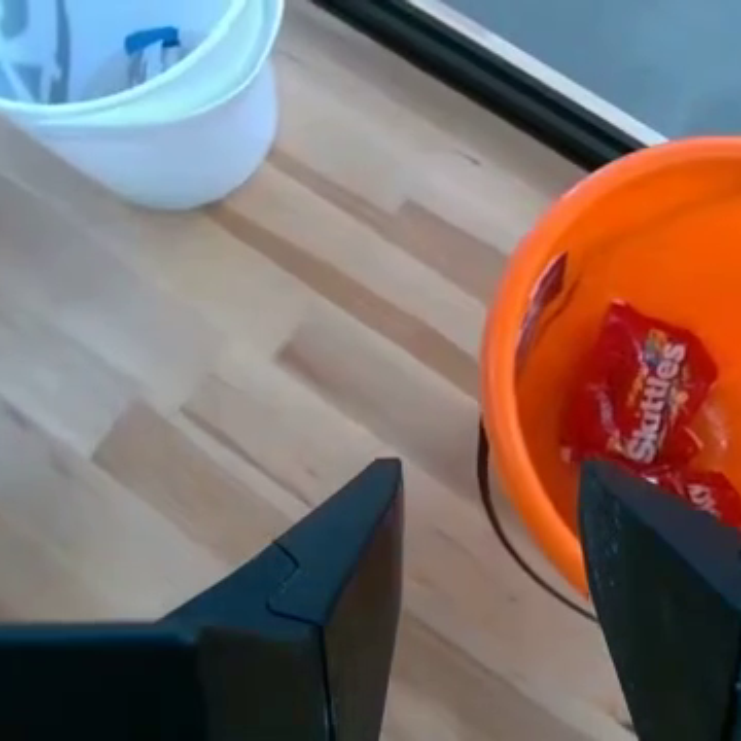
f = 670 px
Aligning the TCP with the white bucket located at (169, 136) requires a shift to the left.
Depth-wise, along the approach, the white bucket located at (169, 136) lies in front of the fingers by 19 cm.
